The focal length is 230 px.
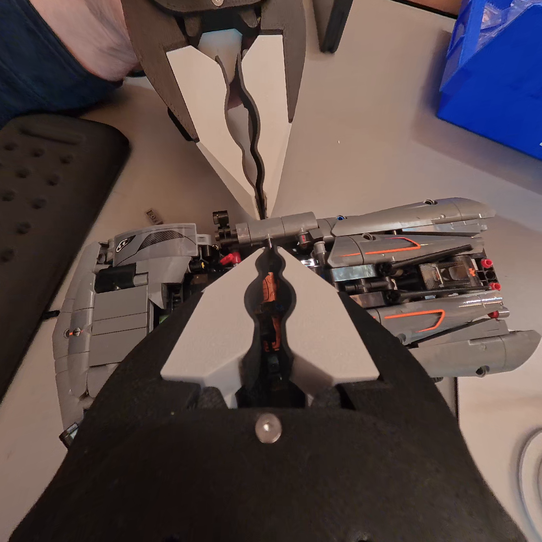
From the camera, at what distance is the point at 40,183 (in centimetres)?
17.6

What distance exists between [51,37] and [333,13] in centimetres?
27.2

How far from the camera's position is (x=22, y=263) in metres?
0.16

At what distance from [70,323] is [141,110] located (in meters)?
0.22

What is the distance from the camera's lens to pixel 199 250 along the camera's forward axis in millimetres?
152

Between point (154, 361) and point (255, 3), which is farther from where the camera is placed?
point (255, 3)

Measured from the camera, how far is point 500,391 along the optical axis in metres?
0.19

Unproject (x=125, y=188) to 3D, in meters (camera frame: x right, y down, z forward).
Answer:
(-0.132, -0.075, 0.207)

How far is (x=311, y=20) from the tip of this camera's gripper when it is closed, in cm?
36.1

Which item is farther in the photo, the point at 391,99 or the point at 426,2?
the point at 426,2

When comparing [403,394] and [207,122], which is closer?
[403,394]

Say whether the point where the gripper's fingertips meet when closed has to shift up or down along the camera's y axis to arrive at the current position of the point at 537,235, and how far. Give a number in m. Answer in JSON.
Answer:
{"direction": "up", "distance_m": 0.023}

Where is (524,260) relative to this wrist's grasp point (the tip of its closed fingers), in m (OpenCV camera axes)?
(0.257, 0.004, 0.079)

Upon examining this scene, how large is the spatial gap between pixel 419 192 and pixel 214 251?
0.23 metres

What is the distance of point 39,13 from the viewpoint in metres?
0.16

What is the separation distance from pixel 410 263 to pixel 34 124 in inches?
12.23

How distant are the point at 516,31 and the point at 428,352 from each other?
280 millimetres

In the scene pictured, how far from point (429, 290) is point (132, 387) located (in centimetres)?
14.0

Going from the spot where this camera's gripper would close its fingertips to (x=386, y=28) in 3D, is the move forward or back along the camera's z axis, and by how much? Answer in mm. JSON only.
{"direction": "forward", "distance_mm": 166}

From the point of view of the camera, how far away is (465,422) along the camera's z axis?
0.581ft

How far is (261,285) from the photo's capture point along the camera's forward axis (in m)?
0.10

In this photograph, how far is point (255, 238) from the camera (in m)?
0.15

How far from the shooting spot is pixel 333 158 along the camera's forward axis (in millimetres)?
243

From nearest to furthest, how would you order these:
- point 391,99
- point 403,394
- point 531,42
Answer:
point 403,394 < point 531,42 < point 391,99

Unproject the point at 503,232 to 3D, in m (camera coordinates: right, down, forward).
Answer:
(0.244, -0.040, 0.239)

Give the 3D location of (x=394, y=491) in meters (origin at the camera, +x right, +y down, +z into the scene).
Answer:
(0.022, 0.040, 0.041)

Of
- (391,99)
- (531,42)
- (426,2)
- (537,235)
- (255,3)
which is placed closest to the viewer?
(255,3)
